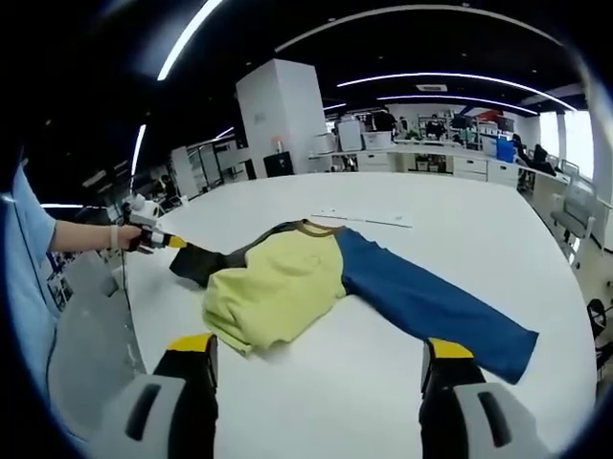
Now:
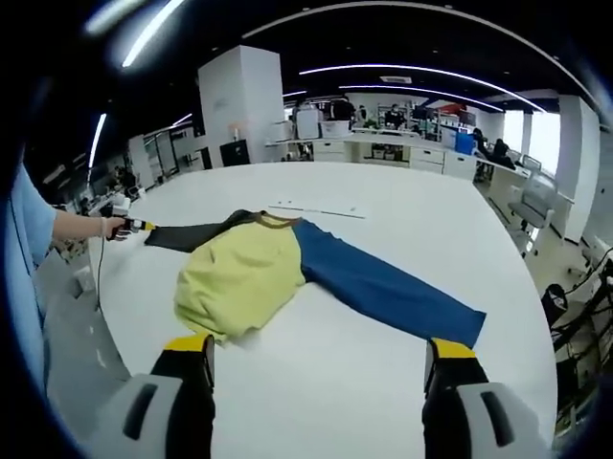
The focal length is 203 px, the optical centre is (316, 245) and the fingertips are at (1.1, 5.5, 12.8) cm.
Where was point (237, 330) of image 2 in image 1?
[263, 342]
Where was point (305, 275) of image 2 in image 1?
[345, 287]
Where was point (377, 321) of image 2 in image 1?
[418, 339]
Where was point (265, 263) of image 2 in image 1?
[303, 272]
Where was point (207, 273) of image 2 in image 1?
[238, 279]
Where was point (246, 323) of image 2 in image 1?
[275, 335]
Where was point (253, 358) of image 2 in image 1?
[279, 369]
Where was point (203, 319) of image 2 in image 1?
[229, 327]
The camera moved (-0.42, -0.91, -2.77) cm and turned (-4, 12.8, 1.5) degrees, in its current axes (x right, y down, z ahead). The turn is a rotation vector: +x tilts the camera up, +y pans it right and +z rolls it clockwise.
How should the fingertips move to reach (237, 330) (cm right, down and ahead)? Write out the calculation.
In image 1: (263, 342)
Lens distortion: too large to triangulate
Estimated depth ≈ 23.8 cm
Right of the camera ≈ -10.6 cm
Down from the camera ≈ 11.4 cm
Offset = (right, down, depth) - fingertips = (-10.6, 11.4, 23.8) - (1.1, 5.5, 12.8) = (-11.7, 5.9, 11.0) cm
Between the fingers? no
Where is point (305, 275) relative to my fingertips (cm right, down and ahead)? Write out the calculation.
In image 1: (345, 287)
Lens distortion: small
With the camera's turn undone = (345, 287) rotated by (4, -12.8, -1.5) degrees = (300, 272)
Disparity in x = 300 - 305 = -5 px, too small to triangulate
Estimated depth ≈ 33.4 cm
Right of the camera = (x - centre x) * depth / focal length = (305 - 316) * 33.4 / 203 = -1.8 cm
Down from the camera = (y - centre y) * depth / focal length = (275 - 245) * 33.4 / 203 = 4.9 cm
Offset = (right, down, depth) - fingertips = (-1.8, 4.9, 33.4) - (1.1, 5.5, 12.8) = (-2.9, -0.6, 20.6) cm
Between the fingers? no
